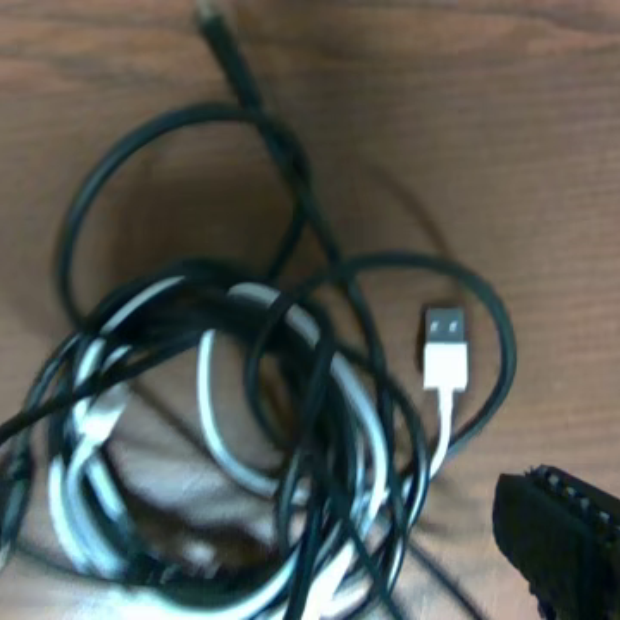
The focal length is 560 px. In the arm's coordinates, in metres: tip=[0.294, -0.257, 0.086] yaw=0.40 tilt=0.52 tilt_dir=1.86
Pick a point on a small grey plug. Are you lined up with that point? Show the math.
Small grey plug: pixel (446, 321)
Going straight down, the gripper lands at: (220, 430)
Gap right in the picture ≈ 0.077 m
Gap up in the picture ≈ 0.037 m
Picture right, in the arm's axes = (cos(yaw), sin(yaw)) = (cos(0.40), sin(0.40)) = (0.921, 0.389)
Picture up, in the arm's axes = (-sin(yaw), cos(yaw)) = (-0.389, 0.921)
Move = gap right × picture right + gap up × picture up = 0.077 × (0.921, 0.389) + 0.037 × (-0.389, 0.921) = (0.057, 0.064) m
Goal = tip + move = (0.294, -0.257) + (0.057, 0.064) = (0.351, -0.193) m
Distance to move = √(0.057² + 0.064²) = 0.086 m
Lined up (within 0.02 m)? 0.086 ≥ 0.02, so no
